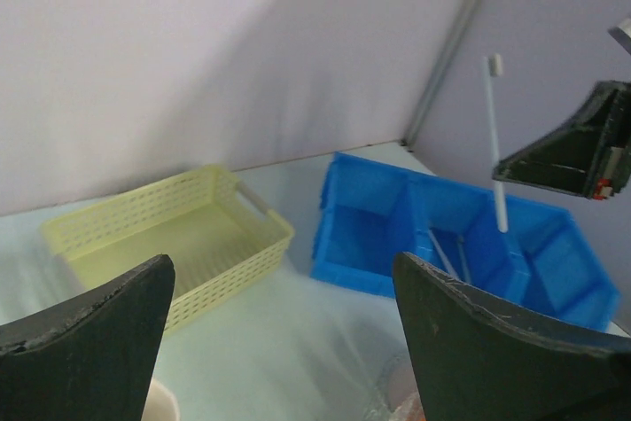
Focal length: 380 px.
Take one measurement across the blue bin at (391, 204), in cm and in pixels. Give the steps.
Physical size: about 45.3 cm
Opposite edges: (323, 215), (615, 288)
Size in the image = sqrt((615 - 323)^2 + (288 - 215)^2) = 301 px
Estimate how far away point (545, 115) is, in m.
0.766
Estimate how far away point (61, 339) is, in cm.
7.5
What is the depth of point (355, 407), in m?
0.487
